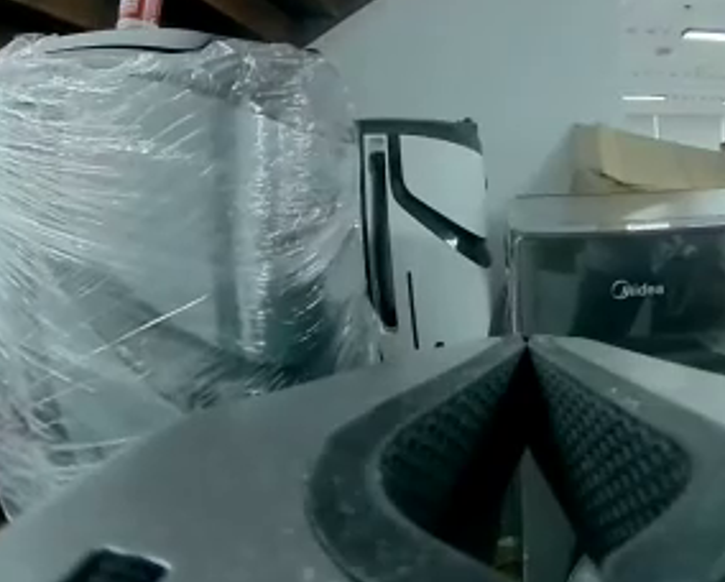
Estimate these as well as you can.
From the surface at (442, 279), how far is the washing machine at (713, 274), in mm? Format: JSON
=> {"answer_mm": 937}
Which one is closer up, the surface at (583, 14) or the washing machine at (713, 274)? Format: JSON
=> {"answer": "washing machine at (713, 274)"}
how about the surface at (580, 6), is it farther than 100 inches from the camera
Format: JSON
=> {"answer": false}
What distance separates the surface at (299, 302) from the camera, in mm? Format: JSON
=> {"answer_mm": 527}
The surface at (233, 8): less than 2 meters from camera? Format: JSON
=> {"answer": true}
